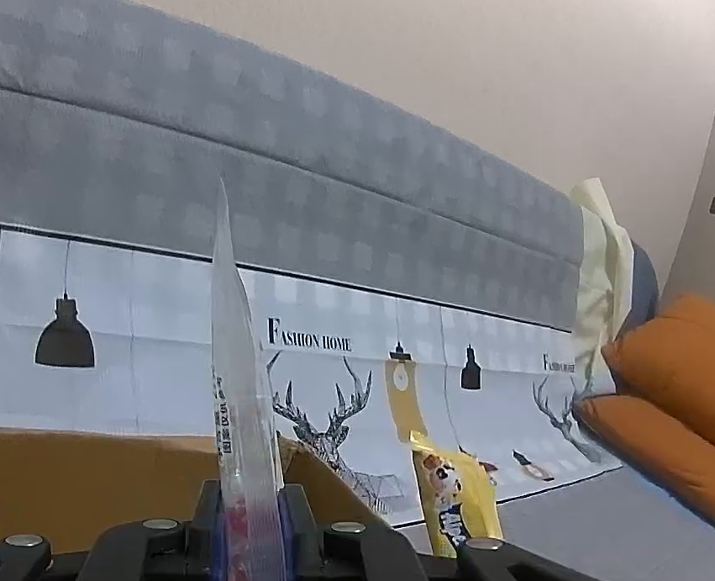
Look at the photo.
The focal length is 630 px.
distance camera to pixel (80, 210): 56.4 cm
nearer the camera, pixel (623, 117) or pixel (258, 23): pixel (258, 23)
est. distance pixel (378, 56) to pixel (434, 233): 29.8 cm
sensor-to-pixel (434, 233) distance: 92.4 cm
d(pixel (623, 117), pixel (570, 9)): 37.5 cm
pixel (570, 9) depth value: 125.0 cm
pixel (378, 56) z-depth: 95.4 cm
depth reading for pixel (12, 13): 49.6 cm
